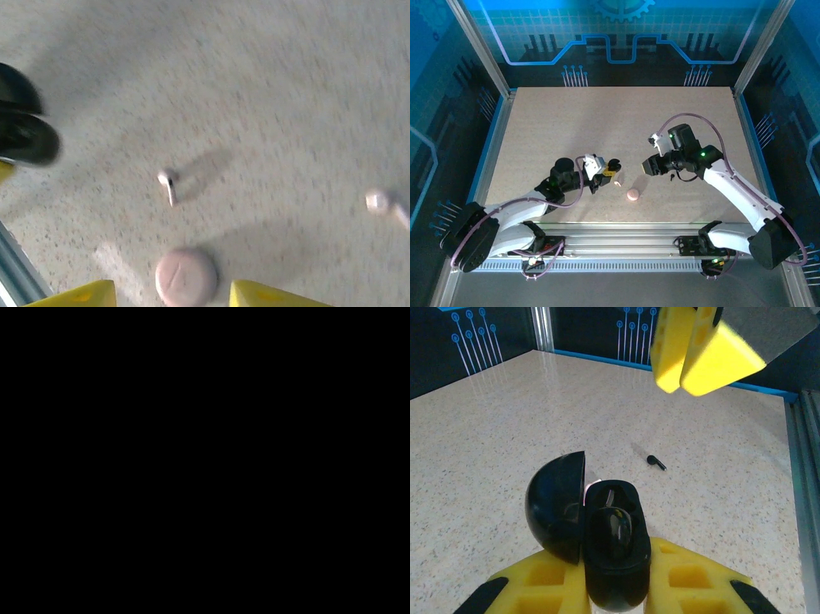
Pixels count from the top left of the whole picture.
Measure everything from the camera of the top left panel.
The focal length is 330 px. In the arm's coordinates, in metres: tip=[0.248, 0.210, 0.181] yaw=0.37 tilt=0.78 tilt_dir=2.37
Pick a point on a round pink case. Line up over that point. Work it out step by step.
Round pink case: pixel (185, 279)
Going straight down, the gripper lands at: (258, 267)
Gap right in the image ≈ -0.052 m
Gap up in the image ≈ -0.008 m
Image right, in the arm's axes = (cos(yaw), sin(yaw)) = (cos(0.37), sin(0.37)) = (0.932, 0.362)
Image up, in the arm's axes = (-sin(yaw), cos(yaw)) = (-0.362, 0.932)
Move = gap right × image right + gap up × image up = -0.052 × (0.932, 0.362) + (-0.008) × (-0.362, 0.932) = (-0.046, -0.026) m
Goal = tip + move = (0.248, 0.210) + (-0.046, -0.026) = (0.202, 0.184) m
Length of the move = √((-0.046)² + (-0.026)²) = 0.053 m
Lined up before the move (within 0.02 m)? 0.053 ≥ 0.02, so no
